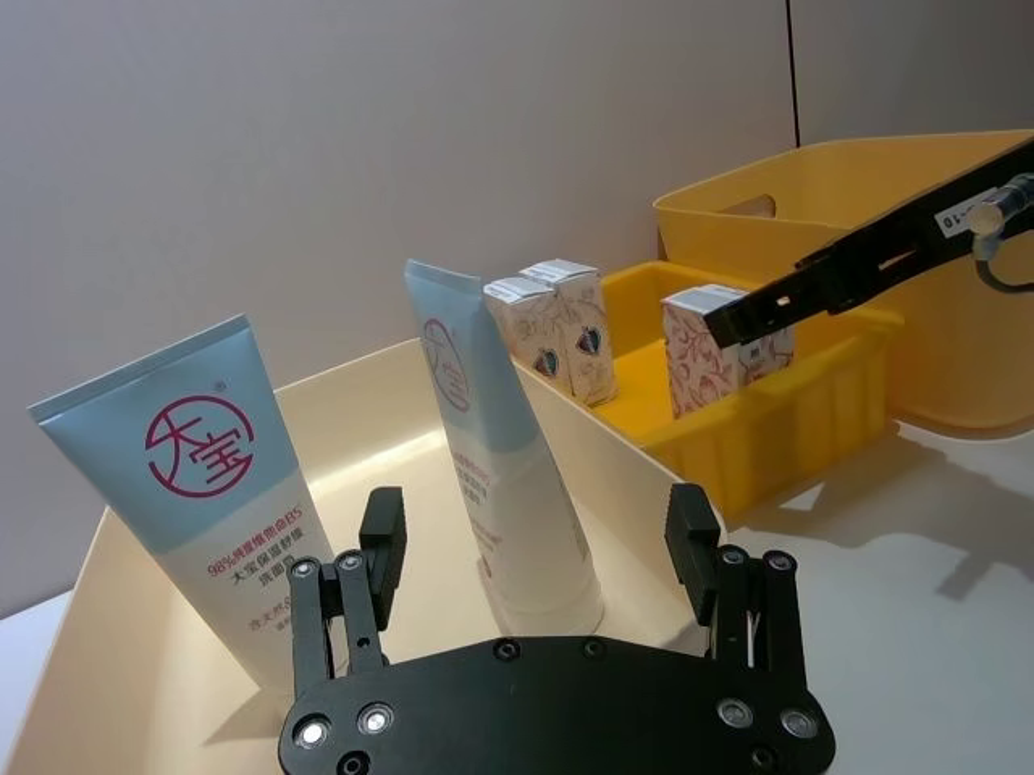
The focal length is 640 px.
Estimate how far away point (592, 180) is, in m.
0.507
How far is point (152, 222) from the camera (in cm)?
40.0
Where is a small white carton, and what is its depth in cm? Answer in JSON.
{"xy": [575, 281], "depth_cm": 43.7}
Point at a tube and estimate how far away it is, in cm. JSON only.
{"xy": [178, 435], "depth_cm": 23.3}
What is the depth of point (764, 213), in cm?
58.1
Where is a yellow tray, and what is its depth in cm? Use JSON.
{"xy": [792, 423], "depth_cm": 32.4}
